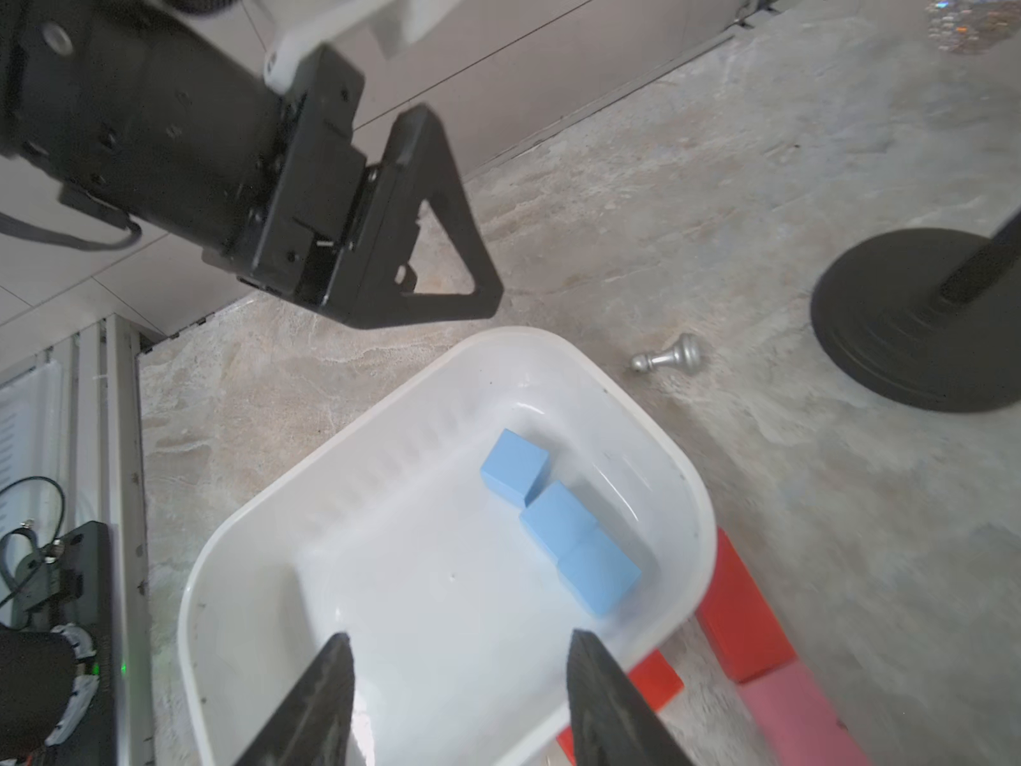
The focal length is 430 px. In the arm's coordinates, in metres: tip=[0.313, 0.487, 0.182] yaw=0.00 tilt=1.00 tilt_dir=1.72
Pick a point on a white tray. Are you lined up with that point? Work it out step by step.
White tray: at (237, 549)
Spot straight below the gripper: (524, 662)
Error right in the image ≈ -0.153 m
Error up in the image ≈ 0.050 m
Image right, in the arm's axes = (cos(yaw), sin(yaw)) = (cos(0.00), sin(0.00)) = (1.000, 0.000)
Image up, in the arm's axes = (-sin(yaw), cos(yaw)) = (0.000, 1.000)
Move = error right · image right + error up · image up = -0.153 · (1.000, 0.000) + 0.050 · (0.000, 1.000) = (-0.153, 0.050) m
Target = tip + move = (0.313, 0.487) + (-0.153, 0.050) = (0.160, 0.537) m
Length of the move = √((-0.153)² + 0.050²) = 0.161 m
Lined up (within 0.02 m)? 0.161 ≥ 0.02, so no
